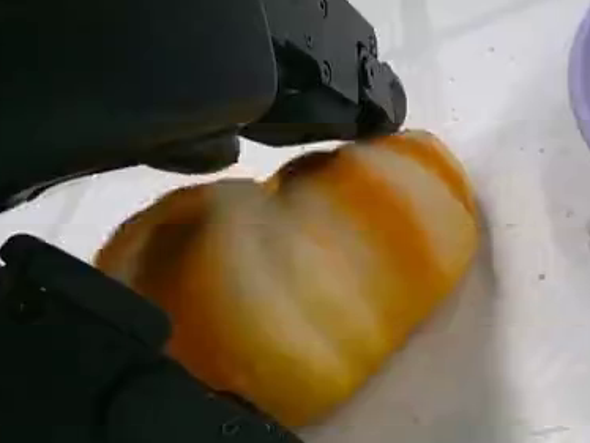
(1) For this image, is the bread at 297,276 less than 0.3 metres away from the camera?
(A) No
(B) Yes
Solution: B
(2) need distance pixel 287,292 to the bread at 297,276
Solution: 0.004 metres
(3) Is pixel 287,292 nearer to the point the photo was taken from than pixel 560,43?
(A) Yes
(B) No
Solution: A
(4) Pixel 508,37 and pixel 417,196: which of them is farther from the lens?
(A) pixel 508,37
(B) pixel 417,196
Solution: A
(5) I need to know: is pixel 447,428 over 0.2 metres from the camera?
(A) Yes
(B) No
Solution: B
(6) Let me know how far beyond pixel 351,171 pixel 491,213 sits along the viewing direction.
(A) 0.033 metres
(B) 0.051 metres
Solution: A
